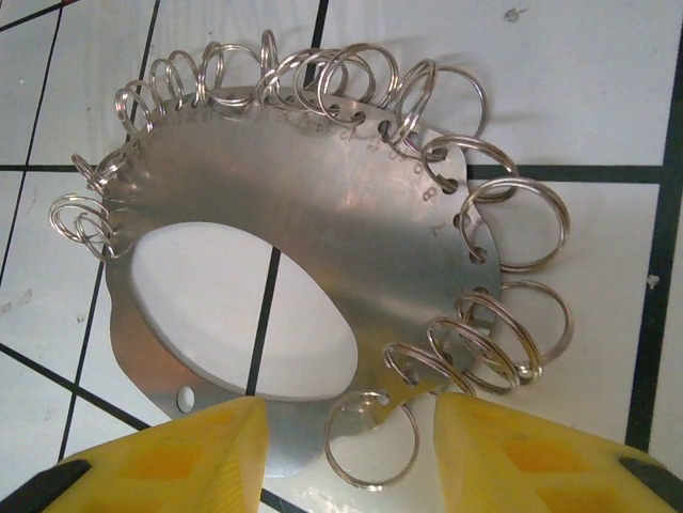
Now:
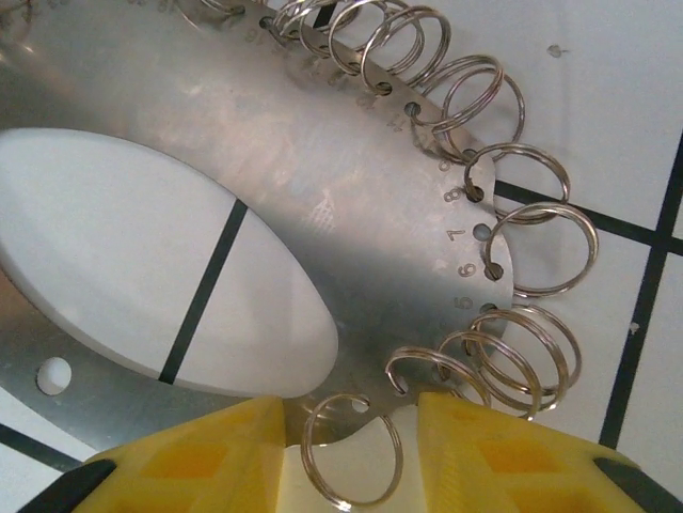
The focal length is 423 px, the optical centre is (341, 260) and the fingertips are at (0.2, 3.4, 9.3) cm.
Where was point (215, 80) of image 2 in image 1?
[245, 157]
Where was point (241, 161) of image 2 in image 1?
[270, 214]
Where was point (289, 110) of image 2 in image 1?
[295, 162]
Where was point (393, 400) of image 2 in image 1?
[408, 391]
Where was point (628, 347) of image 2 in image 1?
[648, 305]
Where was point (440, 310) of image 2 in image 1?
[434, 302]
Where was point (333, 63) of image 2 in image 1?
[320, 111]
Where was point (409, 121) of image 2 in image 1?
[382, 138]
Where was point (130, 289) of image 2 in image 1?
[221, 329]
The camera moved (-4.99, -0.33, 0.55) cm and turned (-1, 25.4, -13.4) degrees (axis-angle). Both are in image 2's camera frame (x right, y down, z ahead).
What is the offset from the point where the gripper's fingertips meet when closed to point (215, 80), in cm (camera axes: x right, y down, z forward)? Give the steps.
Match in image 1: (245, 157)
Lens distortion: small
With the camera's turn undone = (245, 157) rotated by (1, -25.4, 13.4) degrees = (47, 76)
Parallax in x = 47 - 215 = -168 px
Pixels from centre = 47 - 341 = -294 px
Depth = (focal length × move right - pixels from centre × move ahead) / parallax = (423 × (-4.99) - (-294) × 0.55) / (-168) = (-2110.77 - (-161.7)) / (-168) = -1949.07 / (-168) = 11.6 cm
Right of the camera = (x - centre x) × depth / focal length = (215 - 341) × 11.6 / 423 = -3.5 cm
Down from the camera = (y - centre y) × depth / focal length = (80 - 260) × 11.6 / 423 = -4.9 cm
Offset = (right, down, depth) - fingertips = (-3.5, -4.9, 11.6) - (0.2, 3.4, 9.3) = (-3.7, -8.3, 2.3) cm
Between the fingers? no
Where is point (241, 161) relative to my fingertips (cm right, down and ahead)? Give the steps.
Match in image 1: (270, 214)
Lens distortion: small
With the camera's turn undone = (270, 214) rotated by (1, -25.4, 13.4) degrees = (65, 154)
Parallax in x = 65 - 241 = -176 px
Pixels from centre = 65 - 341 = -276 px
Depth = (focal length × move right - pixels from centre × move ahead) / parallax = (423 × (-4.99) - (-276) × 0.55) / (-176) = (-2110.77 - (-151.8)) / (-176) = -1958.97 / (-176) = 11.1 cm
Right of the camera = (x - centre x) × depth / focal length = (241 - 341) × 11.1 / 423 = -2.6 cm
Down from the camera = (y - centre y) × depth / focal length = (161 - 260) × 11.1 / 423 = -2.6 cm
Offset = (right, down, depth) - fingertips = (-2.6, -2.6, 11.1) - (0.2, 3.4, 9.3) = (-2.8, -6.0, 1.8) cm
Between the fingers? no
